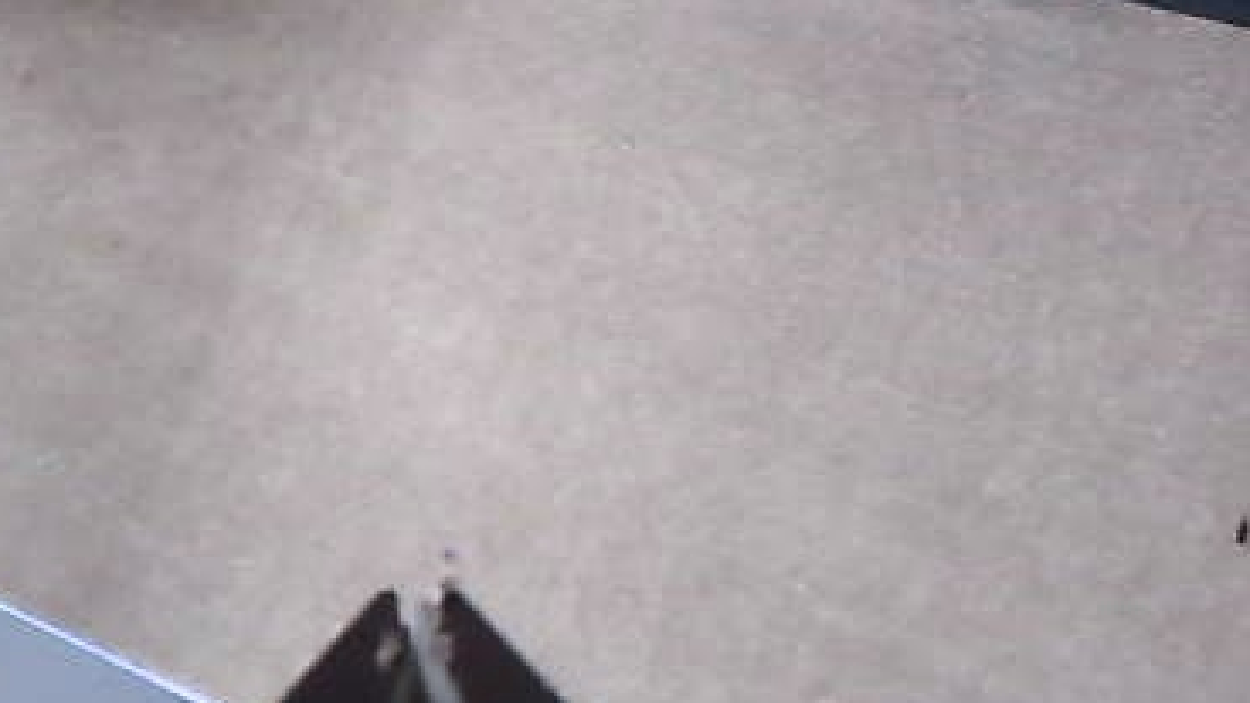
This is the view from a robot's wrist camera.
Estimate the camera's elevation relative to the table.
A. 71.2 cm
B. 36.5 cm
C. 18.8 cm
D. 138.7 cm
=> B
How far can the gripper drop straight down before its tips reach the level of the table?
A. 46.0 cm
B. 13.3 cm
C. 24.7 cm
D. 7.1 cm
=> C
